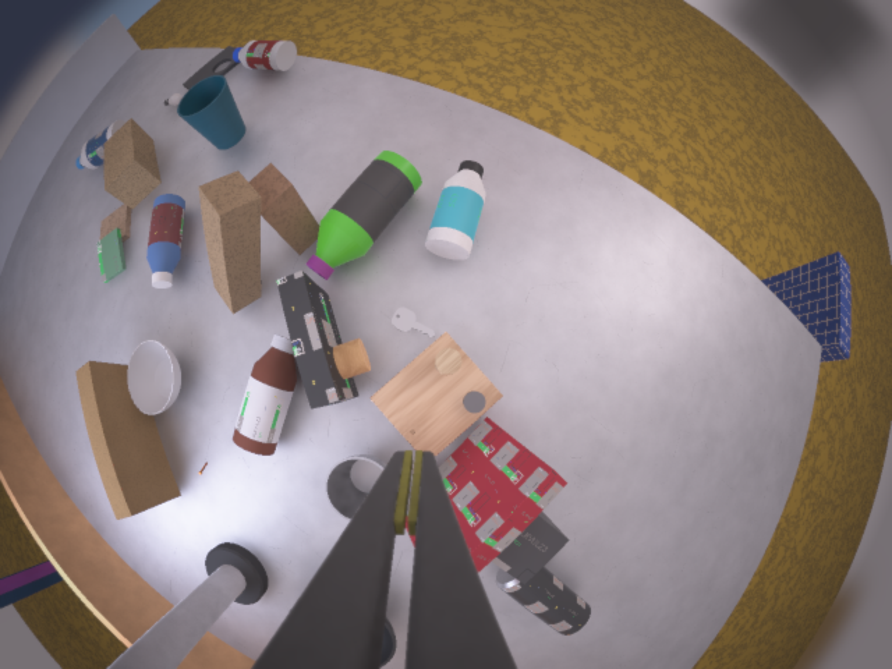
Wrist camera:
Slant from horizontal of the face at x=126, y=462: 90 degrees
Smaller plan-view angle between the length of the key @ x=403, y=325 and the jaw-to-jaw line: 28 degrees
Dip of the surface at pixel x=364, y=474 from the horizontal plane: 0 degrees
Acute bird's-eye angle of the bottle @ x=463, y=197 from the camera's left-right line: 75 degrees
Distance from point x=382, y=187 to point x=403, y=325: 5.9 in
